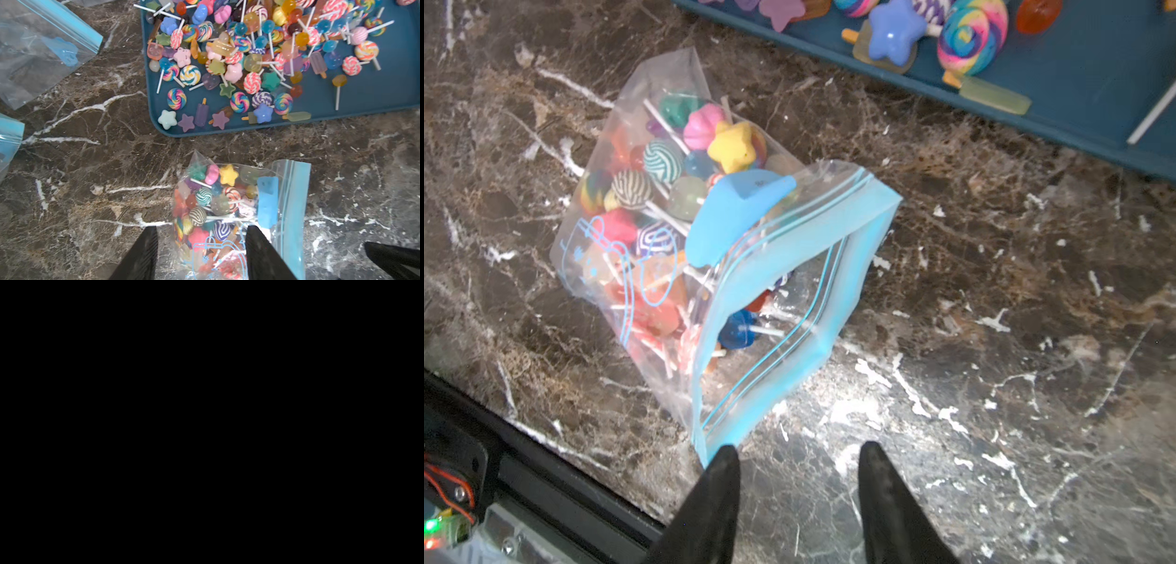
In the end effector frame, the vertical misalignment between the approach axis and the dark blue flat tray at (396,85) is 4 cm up.
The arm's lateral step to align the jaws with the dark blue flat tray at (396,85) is 26 cm to the right.
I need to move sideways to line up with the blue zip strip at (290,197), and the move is 9 cm to the right.
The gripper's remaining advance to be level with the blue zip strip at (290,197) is 7 cm.
